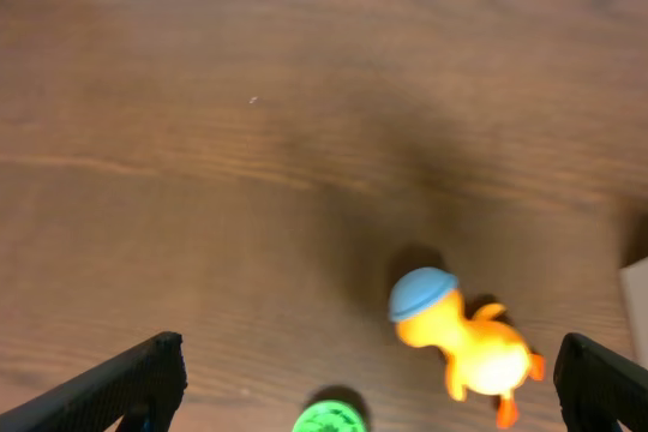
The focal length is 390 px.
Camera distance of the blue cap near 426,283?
approximately 10.5 in
